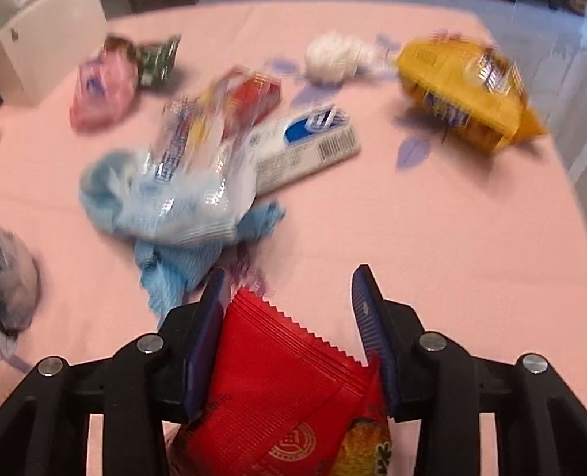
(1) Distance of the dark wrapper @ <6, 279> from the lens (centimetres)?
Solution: 18.5 cm
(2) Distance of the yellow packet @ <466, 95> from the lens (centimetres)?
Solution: 21.5 cm
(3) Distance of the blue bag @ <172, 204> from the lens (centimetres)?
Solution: 17.7 cm
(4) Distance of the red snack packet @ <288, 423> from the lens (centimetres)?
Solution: 8.2 cm
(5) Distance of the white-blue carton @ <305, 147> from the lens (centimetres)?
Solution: 24.6 cm
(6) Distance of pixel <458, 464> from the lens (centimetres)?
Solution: 4.8 cm
